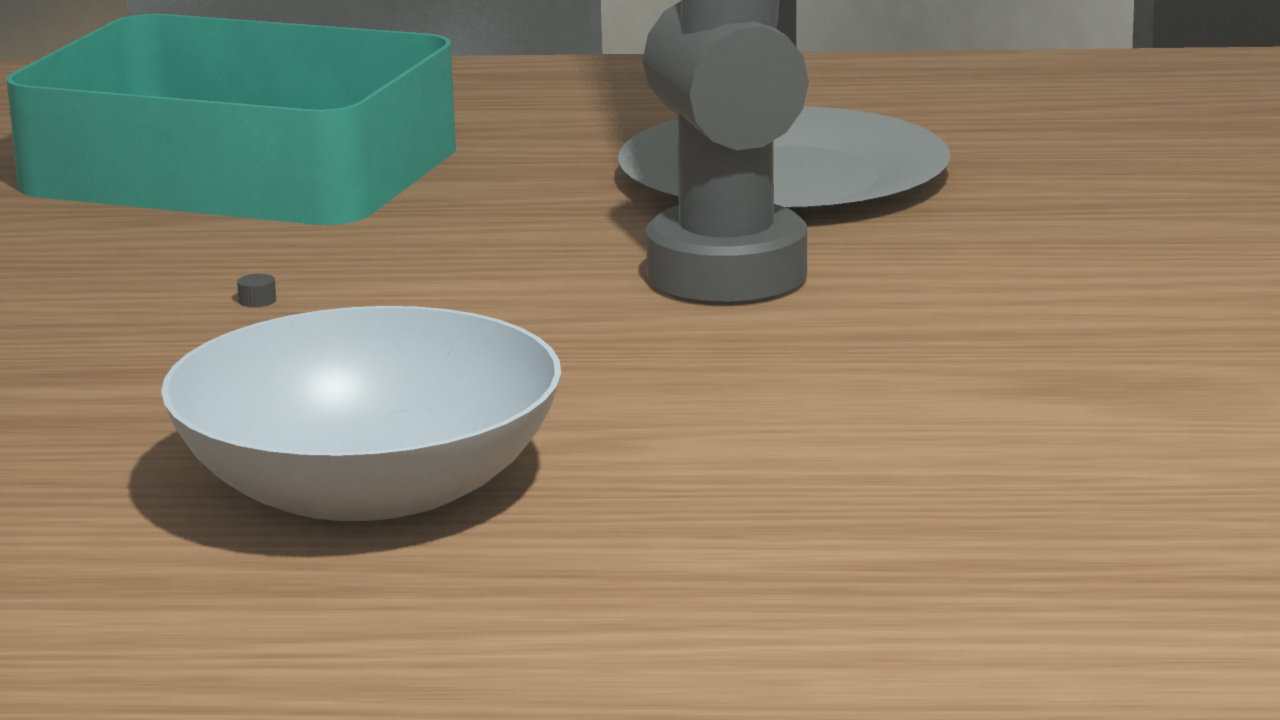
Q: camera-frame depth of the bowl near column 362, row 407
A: That's 1.48 metres.
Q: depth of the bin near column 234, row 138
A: That's 1.79 metres.
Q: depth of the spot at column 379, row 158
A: That's 1.81 metres.
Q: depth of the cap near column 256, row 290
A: That's 1.66 metres.
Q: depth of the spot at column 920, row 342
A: That's 1.59 metres.
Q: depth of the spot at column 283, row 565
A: That's 1.35 metres.
